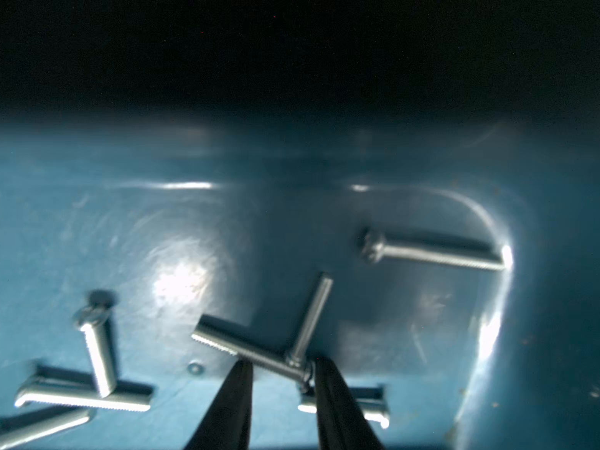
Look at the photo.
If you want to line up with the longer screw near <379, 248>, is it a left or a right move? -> right
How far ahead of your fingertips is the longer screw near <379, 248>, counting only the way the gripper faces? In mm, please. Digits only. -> 6
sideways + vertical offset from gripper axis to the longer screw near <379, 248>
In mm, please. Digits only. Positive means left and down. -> -28, -46
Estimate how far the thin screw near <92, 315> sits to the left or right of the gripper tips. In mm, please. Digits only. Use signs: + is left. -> 66
